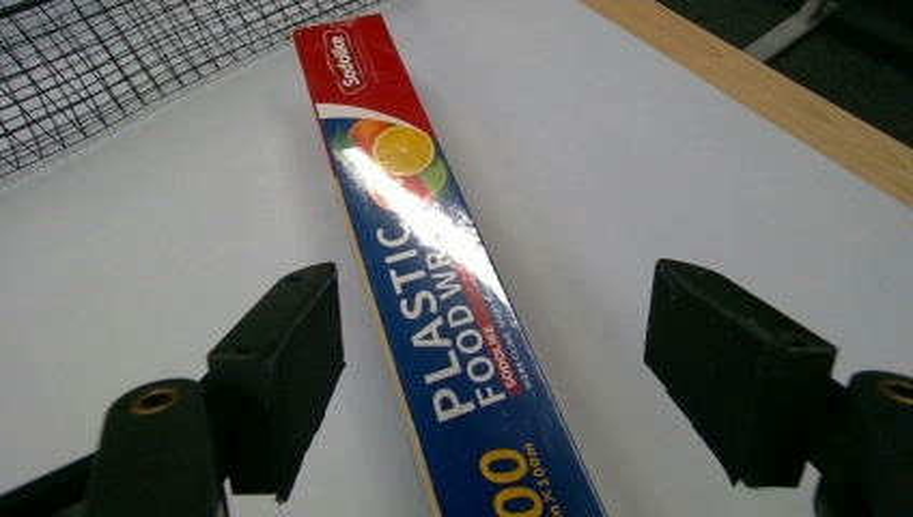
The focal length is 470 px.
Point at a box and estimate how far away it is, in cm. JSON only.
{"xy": [496, 451], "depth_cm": 15.6}
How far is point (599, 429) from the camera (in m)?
0.213
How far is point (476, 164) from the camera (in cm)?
28.3
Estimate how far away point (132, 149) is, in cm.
28.6
